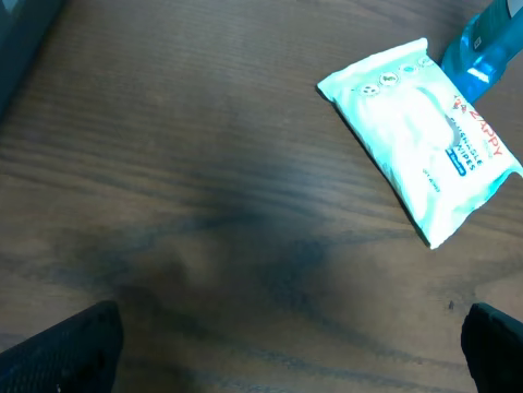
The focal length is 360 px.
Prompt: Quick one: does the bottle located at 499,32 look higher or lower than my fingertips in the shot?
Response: Higher

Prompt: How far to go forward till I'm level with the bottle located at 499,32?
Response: 17.4 centimeters

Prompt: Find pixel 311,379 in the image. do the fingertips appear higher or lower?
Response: Higher

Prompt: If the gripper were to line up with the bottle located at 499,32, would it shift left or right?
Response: Right

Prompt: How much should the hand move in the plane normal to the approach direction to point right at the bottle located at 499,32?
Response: Right 13.3 centimeters; up 6.8 centimeters

